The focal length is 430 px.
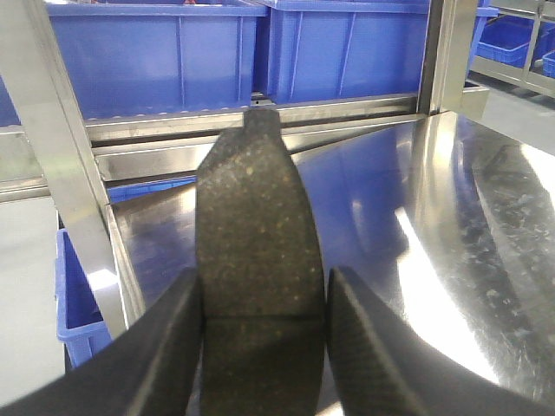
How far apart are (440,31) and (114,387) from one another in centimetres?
75.8

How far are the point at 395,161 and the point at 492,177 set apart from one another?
0.129 m

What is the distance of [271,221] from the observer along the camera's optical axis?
0.113m

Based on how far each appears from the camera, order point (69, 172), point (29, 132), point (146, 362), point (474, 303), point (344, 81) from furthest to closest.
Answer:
point (344, 81) → point (69, 172) → point (29, 132) → point (474, 303) → point (146, 362)

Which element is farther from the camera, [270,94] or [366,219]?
[270,94]

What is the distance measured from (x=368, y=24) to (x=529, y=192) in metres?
0.377

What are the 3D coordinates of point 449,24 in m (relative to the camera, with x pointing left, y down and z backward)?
(-0.291, -0.263, -0.692)

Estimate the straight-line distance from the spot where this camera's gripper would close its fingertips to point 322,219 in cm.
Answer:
41.7

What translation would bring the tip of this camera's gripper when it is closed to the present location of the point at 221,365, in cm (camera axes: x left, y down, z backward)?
(1.2, 1.7, 0.6)

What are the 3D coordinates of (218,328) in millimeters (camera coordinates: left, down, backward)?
(13, 37, -114)

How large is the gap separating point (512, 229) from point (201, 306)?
18.94 inches

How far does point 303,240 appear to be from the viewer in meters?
0.114

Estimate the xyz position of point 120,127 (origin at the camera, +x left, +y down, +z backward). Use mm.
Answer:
(210, -87, -613)

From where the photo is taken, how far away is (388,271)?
442 mm

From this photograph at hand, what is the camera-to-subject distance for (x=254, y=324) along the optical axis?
115 millimetres

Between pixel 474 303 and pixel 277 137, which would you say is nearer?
pixel 277 137

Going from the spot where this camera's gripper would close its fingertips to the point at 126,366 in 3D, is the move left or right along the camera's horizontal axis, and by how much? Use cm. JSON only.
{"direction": "left", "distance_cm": 2.4}

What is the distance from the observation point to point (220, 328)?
0.114 meters

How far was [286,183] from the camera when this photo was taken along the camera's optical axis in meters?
0.112

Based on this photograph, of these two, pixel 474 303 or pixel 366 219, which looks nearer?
pixel 474 303

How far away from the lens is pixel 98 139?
607 mm

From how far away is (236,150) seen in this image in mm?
113

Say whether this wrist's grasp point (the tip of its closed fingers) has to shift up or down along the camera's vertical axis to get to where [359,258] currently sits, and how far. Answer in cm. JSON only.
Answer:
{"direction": "down", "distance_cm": 4.5}

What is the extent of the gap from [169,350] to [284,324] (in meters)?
0.044

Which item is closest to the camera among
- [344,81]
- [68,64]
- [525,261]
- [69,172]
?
[525,261]

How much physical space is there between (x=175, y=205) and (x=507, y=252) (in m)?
0.402

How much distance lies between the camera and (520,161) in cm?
61.9
